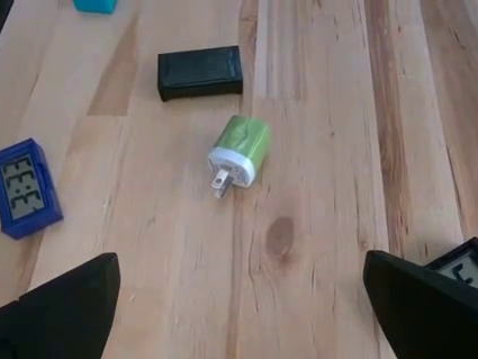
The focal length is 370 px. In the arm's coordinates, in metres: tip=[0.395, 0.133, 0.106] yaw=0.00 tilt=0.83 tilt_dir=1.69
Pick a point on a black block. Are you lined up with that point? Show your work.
Black block: pixel (199, 72)
Where the gripper would land if lowered straight down: (259, 321)
Gap right in the picture ≈ -0.034 m
Gap up in the picture ≈ 0.172 m
Picture right, in the arm's axes = (cos(yaw), sin(yaw)) = (cos(0.00), sin(0.00)) = (1.000, 0.000)
Picture up, in the arm's axes = (-sin(yaw), cos(yaw)) = (0.000, 1.000)
Move = gap right × picture right + gap up × picture up = -0.034 × (1.000, 0.000) + 0.172 × (0.000, 1.000) = (-0.034, 0.172) m
New position = tip + move = (0.395, 0.133) + (-0.034, 0.172) = (0.361, 0.305) m
Length of the move = √((-0.034)² + 0.172²) = 0.175 m
Lined up (within 0.02 m)? 0.175 ≥ 0.02, so no
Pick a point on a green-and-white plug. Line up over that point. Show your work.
Green-and-white plug: pixel (239, 152)
Where the gripper would land if lowered straight down: (259, 321)
Gap right in the picture ≈ -0.007 m
Gap up in the picture ≈ 0.093 m
Picture right, in the arm's axes = (cos(yaw), sin(yaw)) = (cos(0.00), sin(0.00)) = (1.000, 0.000)
Picture up, in the arm's axes = (-sin(yaw), cos(yaw)) = (0.000, 1.000)
Move = gap right × picture right + gap up × picture up = -0.007 × (1.000, 0.000) + 0.093 × (0.000, 1.000) = (-0.007, 0.093) m
New position = tip + move = (0.395, 0.133) + (-0.007, 0.093) = (0.388, 0.226) m
Length of the move = √((-0.007)² + 0.093²) = 0.093 m
Lined up to begin with (within 0.02 m)? 0.093 ≥ 0.02, so no
